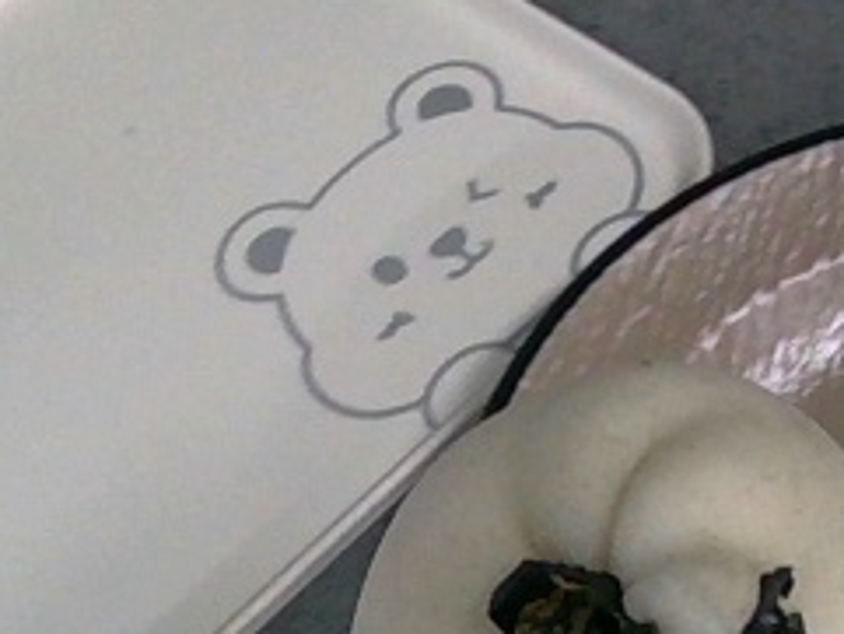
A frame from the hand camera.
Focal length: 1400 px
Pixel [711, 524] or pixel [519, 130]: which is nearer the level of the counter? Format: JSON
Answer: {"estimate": "pixel [519, 130]"}
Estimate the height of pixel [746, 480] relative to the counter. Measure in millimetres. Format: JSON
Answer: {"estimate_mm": 199}
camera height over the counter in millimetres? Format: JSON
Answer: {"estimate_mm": 289}
